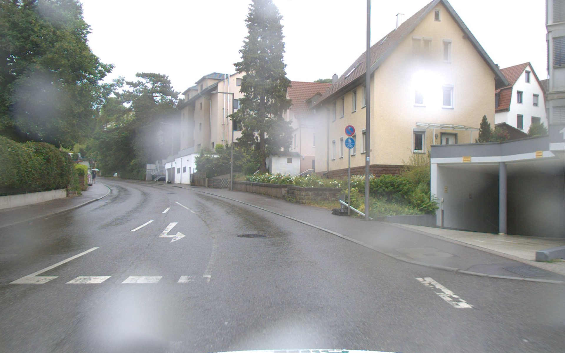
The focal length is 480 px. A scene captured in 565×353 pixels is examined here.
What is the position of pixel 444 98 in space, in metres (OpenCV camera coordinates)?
(10.69, -4.85, 32.22)

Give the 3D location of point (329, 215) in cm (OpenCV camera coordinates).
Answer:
(163, 152, 1817)

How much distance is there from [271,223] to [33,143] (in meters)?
15.8

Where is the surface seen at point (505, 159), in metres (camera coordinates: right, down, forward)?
(7.83, -0.48, 17.04)

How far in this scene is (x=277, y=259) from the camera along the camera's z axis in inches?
349

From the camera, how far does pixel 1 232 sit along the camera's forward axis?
13.0 metres

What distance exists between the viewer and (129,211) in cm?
2066

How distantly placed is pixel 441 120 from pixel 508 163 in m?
14.3

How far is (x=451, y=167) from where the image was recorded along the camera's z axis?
19.7 metres

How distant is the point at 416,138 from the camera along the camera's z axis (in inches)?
1317

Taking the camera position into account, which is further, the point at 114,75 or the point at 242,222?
the point at 114,75

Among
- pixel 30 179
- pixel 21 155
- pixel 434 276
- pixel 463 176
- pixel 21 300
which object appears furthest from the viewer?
pixel 463 176

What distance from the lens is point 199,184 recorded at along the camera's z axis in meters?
54.4

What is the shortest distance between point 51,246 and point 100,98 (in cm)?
1859

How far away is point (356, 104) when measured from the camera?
32.8 metres

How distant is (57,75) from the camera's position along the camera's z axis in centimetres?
2496

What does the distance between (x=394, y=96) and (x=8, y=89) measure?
73.9 feet

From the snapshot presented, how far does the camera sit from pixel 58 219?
17.2 metres

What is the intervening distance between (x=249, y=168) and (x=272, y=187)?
37.5 feet

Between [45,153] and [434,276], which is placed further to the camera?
[45,153]

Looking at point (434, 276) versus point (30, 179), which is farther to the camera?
point (30, 179)

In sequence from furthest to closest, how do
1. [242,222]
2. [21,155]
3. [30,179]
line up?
[30,179] → [21,155] → [242,222]

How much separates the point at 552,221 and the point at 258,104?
23726 millimetres
